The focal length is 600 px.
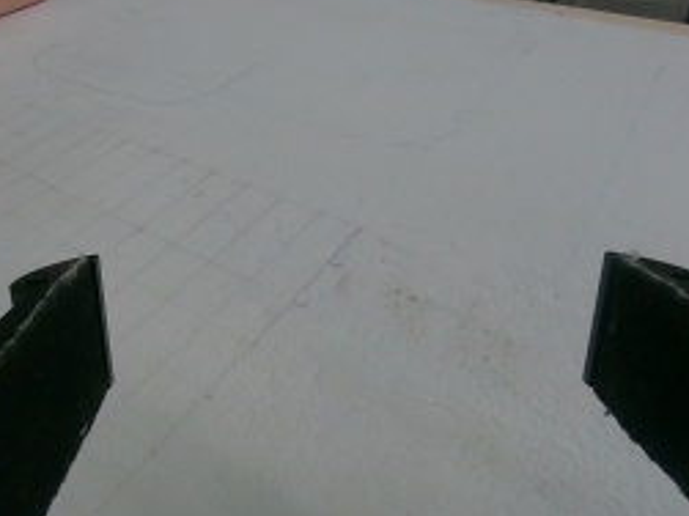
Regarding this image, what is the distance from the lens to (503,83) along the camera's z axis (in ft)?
1.097

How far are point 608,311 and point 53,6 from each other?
0.488m

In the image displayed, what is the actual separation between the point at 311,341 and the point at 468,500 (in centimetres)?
6.8

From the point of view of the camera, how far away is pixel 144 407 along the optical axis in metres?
0.177

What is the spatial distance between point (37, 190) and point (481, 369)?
0.683 feet

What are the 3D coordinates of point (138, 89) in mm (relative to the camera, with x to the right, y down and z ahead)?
(-120, -99, 338)

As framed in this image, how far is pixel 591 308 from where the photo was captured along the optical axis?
210 millimetres

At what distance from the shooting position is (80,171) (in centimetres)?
27.4

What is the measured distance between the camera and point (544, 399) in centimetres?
18.3

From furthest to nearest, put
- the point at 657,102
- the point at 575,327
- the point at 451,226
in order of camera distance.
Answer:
1. the point at 657,102
2. the point at 451,226
3. the point at 575,327

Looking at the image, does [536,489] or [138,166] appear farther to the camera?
[138,166]

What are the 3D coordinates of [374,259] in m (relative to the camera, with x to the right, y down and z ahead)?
(0.011, 0.001, 0.228)

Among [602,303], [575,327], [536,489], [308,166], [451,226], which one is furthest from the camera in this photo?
[308,166]

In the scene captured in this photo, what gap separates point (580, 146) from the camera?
0.287 metres

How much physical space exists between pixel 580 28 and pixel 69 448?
0.398 meters

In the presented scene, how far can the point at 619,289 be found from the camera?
0.095 m

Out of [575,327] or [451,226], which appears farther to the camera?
[451,226]

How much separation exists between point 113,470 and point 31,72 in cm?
29.5

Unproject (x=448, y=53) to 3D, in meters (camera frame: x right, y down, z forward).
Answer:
(0.061, -0.123, 0.366)

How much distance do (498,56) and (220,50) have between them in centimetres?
17.0

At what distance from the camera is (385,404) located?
0.591 ft

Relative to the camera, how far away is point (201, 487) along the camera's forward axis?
15.9 cm
